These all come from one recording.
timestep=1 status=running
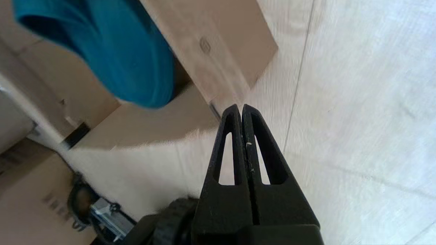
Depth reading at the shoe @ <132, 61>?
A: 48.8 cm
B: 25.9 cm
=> B: 25.9 cm
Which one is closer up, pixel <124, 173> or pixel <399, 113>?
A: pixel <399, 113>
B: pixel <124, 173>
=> A: pixel <399, 113>
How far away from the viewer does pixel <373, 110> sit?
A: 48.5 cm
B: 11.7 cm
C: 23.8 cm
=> C: 23.8 cm
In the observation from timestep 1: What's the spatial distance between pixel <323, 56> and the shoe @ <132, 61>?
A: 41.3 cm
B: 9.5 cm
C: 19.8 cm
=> C: 19.8 cm
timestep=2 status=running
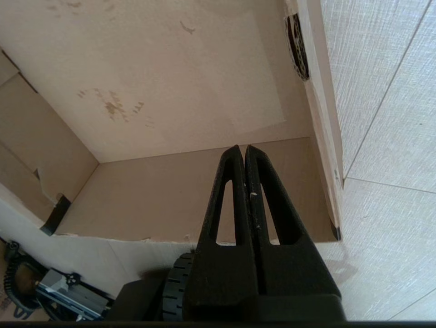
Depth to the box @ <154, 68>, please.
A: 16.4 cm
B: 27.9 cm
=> B: 27.9 cm
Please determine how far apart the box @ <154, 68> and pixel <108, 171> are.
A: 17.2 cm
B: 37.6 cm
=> A: 17.2 cm
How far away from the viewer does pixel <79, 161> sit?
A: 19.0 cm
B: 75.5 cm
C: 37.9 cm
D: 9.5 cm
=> C: 37.9 cm
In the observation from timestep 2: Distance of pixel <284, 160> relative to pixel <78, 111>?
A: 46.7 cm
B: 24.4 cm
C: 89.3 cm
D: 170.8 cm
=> B: 24.4 cm
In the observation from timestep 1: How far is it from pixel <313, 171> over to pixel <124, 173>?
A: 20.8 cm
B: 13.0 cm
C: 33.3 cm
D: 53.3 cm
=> D: 53.3 cm
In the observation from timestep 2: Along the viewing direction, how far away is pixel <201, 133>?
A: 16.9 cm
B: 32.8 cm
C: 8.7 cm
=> B: 32.8 cm
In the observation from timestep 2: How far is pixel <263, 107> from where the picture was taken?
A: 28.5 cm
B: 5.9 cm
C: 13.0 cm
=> A: 28.5 cm
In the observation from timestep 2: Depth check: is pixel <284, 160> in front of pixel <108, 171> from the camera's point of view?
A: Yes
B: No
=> A: Yes
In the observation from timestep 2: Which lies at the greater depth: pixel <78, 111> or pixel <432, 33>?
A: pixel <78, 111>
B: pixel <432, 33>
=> A: pixel <78, 111>
